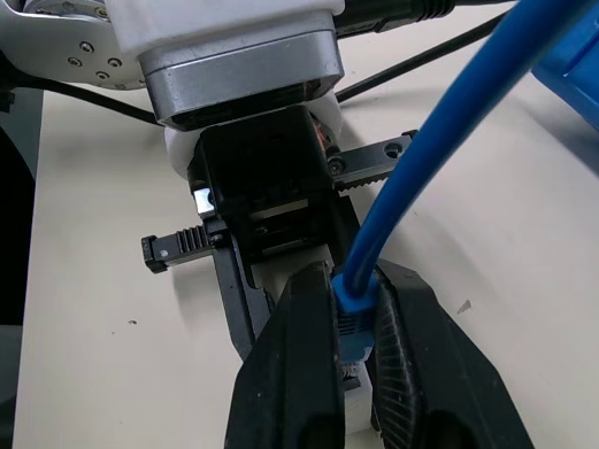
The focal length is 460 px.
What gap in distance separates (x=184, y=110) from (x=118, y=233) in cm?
12.3

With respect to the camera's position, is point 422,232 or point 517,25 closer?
point 517,25

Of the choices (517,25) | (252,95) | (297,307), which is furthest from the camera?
(252,95)

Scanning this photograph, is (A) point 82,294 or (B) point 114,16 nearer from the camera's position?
(B) point 114,16

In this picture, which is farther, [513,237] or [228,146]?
[513,237]

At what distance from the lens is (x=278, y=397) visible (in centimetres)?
6.1

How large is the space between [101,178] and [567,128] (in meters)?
0.223

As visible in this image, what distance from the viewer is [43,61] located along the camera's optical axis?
0.182 metres

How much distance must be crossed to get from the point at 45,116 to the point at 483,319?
0.248 m

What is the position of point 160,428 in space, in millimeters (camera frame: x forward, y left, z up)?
(149, 46, -68)

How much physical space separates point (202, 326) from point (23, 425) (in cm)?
7.0

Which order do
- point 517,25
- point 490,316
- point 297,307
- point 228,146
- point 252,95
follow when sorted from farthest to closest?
point 490,316
point 228,146
point 252,95
point 297,307
point 517,25

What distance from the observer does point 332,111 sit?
0.152m

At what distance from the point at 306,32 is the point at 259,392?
0.071 m

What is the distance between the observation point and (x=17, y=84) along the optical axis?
0.667 ft

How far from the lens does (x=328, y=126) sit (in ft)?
0.508

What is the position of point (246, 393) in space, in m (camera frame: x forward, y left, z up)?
(0.063, 0.007, -0.024)

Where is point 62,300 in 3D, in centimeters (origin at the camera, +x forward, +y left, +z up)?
(18.4, 9.7, -3.1)

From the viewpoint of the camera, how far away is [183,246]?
0.160 m

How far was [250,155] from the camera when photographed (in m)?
0.130

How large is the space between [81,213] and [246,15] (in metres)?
0.156

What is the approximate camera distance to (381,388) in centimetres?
7.5

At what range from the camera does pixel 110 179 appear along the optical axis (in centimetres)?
22.1
